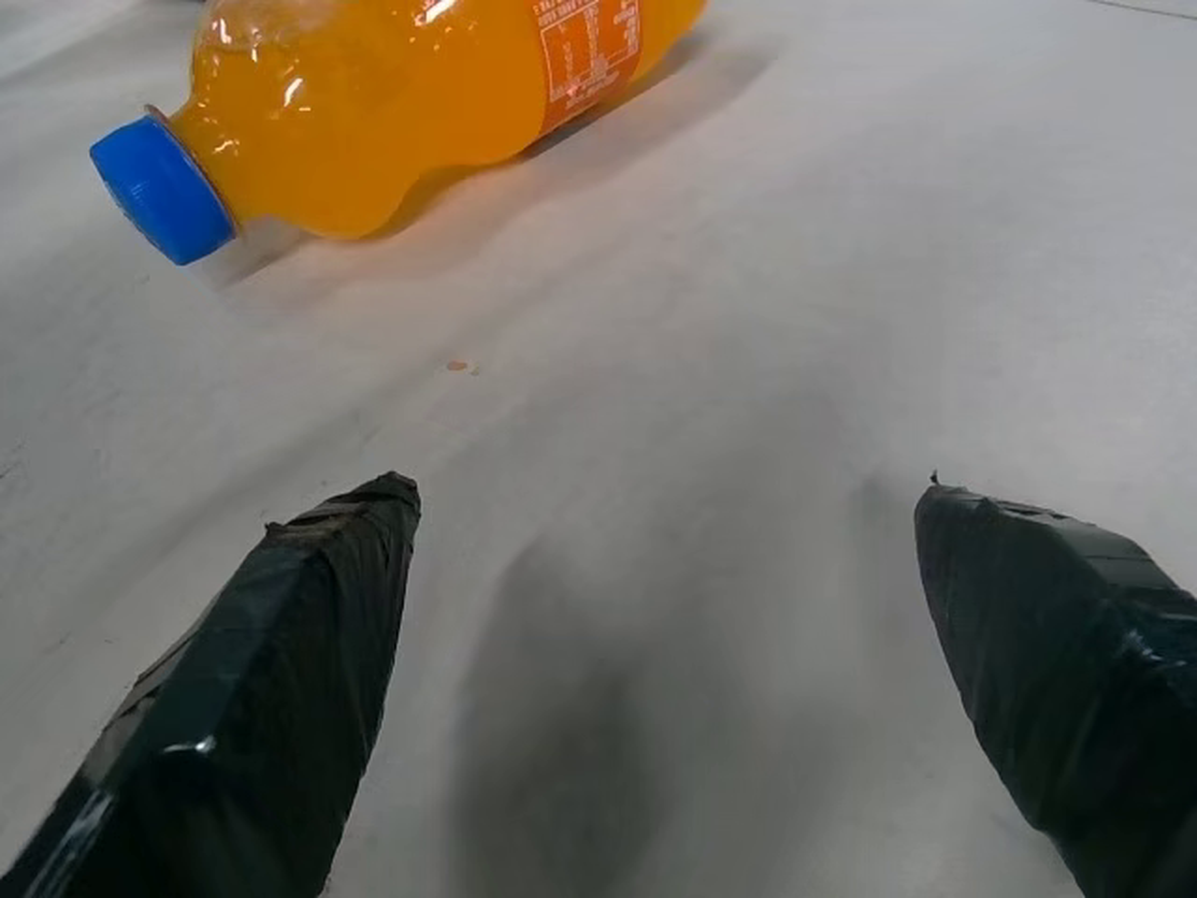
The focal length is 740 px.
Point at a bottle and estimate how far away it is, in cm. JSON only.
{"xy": [410, 94], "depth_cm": 15.9}
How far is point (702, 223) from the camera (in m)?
0.170
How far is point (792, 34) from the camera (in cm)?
22.2
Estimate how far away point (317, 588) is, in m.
0.069
